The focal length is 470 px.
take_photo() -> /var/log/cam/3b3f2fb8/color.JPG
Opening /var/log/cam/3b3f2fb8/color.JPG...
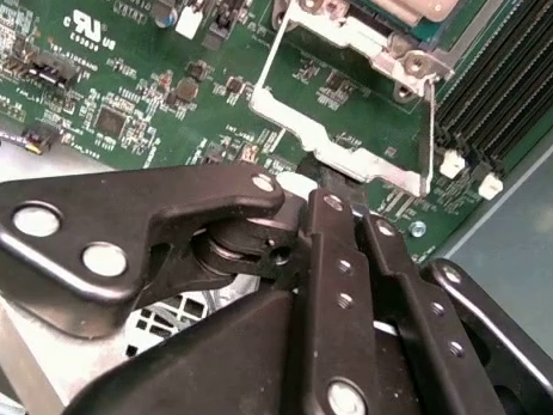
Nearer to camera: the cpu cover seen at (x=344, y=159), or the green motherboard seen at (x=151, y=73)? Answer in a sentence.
The cpu cover sits closer.
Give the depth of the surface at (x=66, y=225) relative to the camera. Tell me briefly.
About 0.073 metres.
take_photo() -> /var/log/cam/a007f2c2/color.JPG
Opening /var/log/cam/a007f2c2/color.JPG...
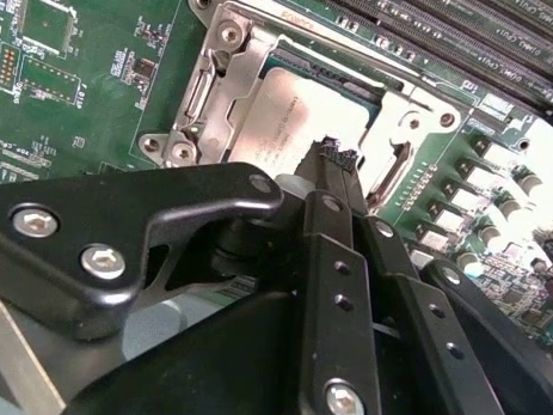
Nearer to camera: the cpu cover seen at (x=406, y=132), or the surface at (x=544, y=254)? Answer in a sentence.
The cpu cover seen at (x=406, y=132) is closer.
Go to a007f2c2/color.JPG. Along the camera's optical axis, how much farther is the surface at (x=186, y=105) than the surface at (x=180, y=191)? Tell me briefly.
0.067 metres more distance.
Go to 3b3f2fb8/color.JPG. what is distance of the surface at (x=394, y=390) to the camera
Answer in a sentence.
It's roughly 0.080 metres from the lens.
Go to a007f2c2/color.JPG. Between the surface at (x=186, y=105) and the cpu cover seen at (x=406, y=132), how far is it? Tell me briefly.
About 0.078 metres apart.
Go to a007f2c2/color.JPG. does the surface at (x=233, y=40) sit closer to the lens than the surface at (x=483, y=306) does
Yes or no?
no
